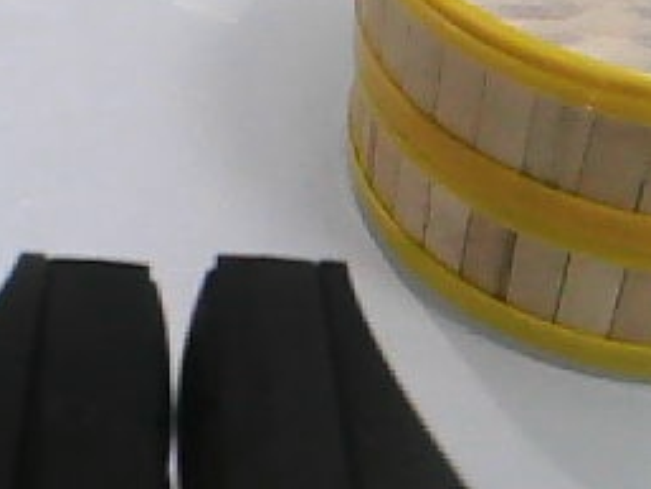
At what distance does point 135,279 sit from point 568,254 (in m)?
0.330

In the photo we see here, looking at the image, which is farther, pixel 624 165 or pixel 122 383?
pixel 624 165

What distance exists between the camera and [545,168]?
407 mm

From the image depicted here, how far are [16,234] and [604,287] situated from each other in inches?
8.76

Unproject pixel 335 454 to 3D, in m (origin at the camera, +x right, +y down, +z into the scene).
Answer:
(0.001, 0.015, 0.091)

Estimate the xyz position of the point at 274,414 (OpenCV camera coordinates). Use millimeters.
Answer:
(-4, 12, 94)

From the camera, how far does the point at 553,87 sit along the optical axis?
1.257ft

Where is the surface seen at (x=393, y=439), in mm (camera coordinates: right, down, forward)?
(5, 14, 93)

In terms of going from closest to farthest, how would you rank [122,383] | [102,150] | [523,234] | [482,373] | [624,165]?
1. [122,383]
2. [624,165]
3. [523,234]
4. [482,373]
5. [102,150]

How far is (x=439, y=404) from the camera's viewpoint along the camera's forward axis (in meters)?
0.451

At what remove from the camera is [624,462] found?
440 mm

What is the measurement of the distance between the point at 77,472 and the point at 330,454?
0.058 feet

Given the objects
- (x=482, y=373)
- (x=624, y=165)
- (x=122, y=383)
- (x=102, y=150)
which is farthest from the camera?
(x=102, y=150)

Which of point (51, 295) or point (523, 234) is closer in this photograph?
point (51, 295)

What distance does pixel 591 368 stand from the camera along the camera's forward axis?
463 mm

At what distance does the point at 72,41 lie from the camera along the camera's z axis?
0.575m

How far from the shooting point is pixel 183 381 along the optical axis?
10.9 centimetres

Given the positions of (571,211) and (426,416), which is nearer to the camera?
(571,211)

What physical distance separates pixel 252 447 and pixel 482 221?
1.160 ft

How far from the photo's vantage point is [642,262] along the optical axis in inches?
16.50

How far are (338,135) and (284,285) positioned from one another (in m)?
0.431

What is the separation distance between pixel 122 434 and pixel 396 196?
386 millimetres

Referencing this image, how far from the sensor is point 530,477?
1.425ft
